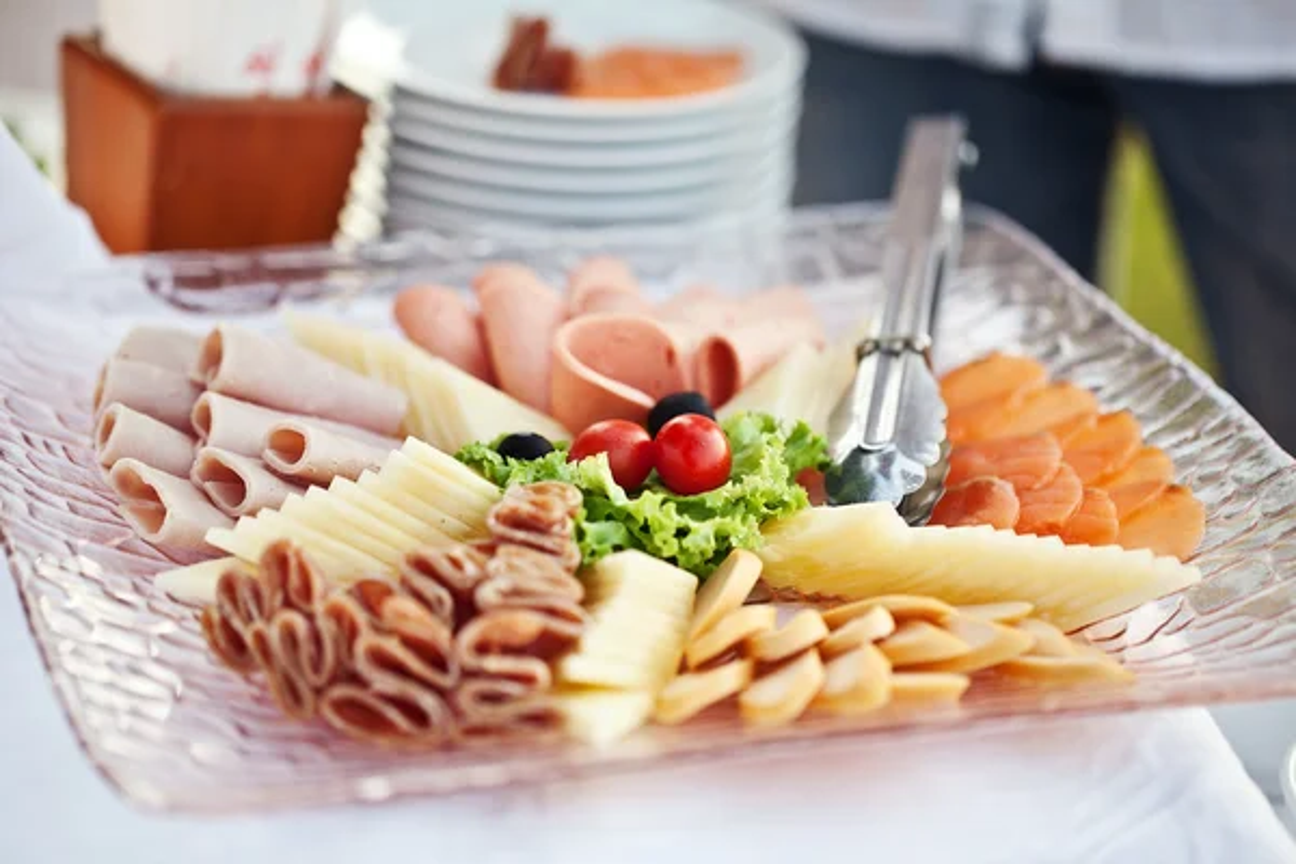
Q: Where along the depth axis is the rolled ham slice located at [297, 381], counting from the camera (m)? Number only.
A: 0.870
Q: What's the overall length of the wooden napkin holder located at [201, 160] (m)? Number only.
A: 0.137
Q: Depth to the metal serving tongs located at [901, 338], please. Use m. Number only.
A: 0.913
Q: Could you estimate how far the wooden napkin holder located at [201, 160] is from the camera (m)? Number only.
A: 1.075
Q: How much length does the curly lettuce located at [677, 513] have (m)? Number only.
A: 0.126
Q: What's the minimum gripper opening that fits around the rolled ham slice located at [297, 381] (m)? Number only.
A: 0.024
